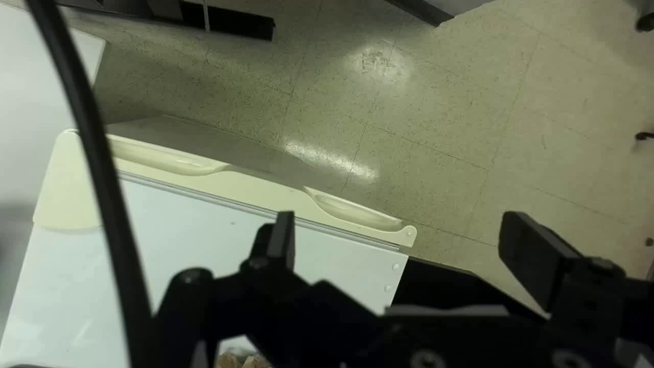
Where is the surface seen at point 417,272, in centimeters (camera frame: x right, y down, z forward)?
(30.5, 29.8, 127.9)

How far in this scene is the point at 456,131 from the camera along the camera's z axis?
1426 mm

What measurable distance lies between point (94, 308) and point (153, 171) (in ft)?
0.550

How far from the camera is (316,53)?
4.060 ft

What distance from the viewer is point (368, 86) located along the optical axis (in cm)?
130.4

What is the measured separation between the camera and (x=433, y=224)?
1.468 m

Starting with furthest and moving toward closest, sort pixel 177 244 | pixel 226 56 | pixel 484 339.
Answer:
1. pixel 226 56
2. pixel 177 244
3. pixel 484 339

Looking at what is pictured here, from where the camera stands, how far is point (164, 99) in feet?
3.751

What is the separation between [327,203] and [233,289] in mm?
395

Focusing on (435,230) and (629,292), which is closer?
(629,292)

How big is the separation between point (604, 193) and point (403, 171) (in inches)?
39.60

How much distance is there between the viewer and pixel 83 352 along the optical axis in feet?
1.408

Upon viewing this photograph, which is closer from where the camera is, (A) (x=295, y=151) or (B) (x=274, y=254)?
(B) (x=274, y=254)

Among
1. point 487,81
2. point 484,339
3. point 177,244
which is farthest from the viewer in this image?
point 487,81

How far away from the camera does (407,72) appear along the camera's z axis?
1333 mm

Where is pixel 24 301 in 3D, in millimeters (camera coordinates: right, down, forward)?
(-327, 126, 405)

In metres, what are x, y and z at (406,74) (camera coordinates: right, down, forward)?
(0.282, -0.396, 1.335)

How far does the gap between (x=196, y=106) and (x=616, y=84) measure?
5.587ft

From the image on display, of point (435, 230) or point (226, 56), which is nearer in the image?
point (226, 56)

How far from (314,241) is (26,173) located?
15.59 inches

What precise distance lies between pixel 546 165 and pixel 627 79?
1.710 ft

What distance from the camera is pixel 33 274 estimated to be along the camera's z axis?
1.327ft

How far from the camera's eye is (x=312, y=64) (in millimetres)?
1240
